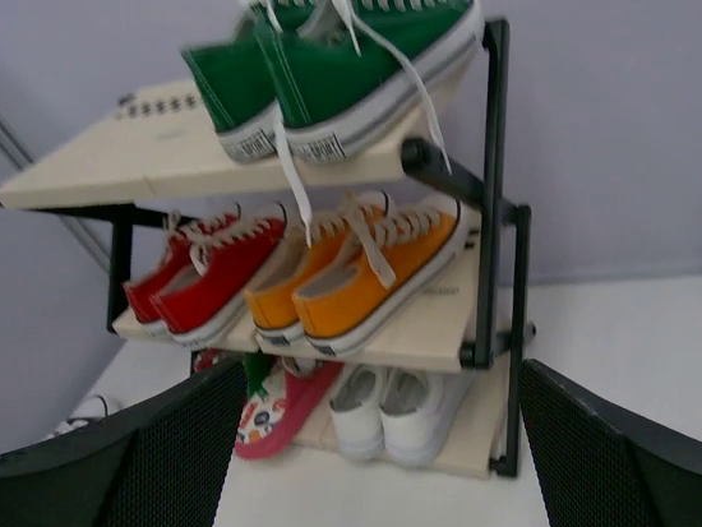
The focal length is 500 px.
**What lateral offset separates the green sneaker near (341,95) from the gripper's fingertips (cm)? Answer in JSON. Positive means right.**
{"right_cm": -2.5}

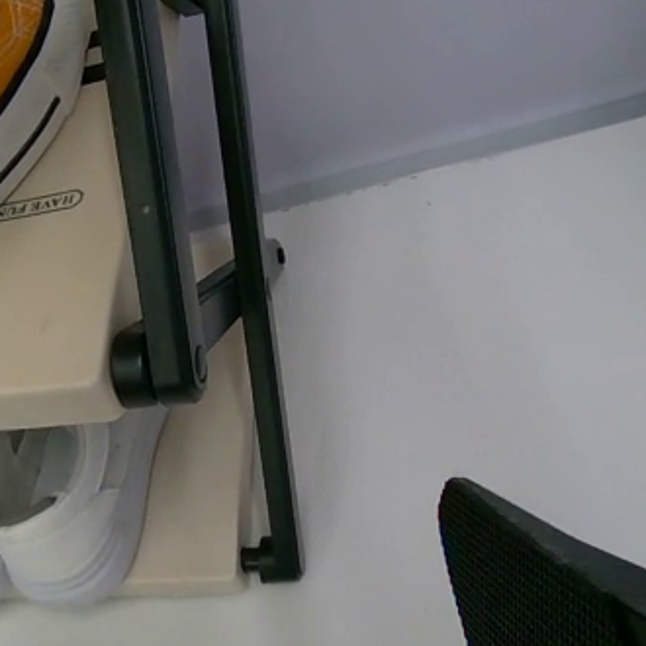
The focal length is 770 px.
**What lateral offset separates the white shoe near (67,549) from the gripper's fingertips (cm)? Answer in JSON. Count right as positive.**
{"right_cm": -7.6}

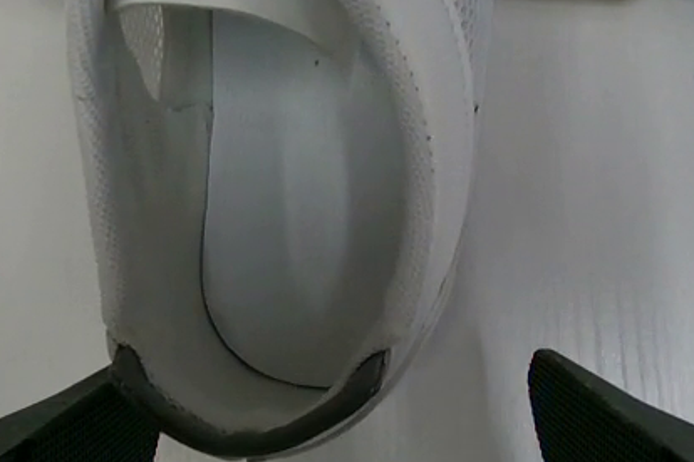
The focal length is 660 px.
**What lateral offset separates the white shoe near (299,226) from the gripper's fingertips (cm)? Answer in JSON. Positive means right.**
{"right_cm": -1.4}

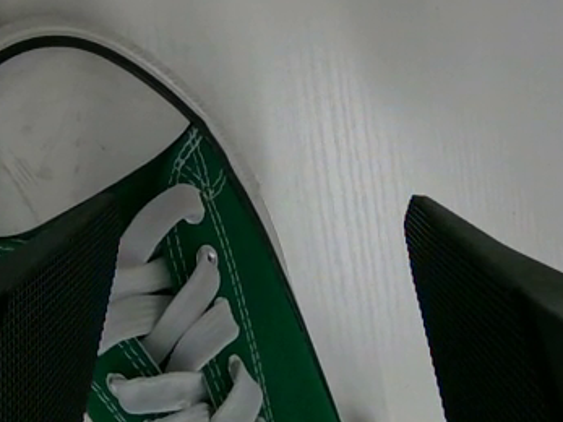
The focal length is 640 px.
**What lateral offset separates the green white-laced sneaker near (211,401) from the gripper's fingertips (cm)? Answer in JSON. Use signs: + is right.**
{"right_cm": -1.6}

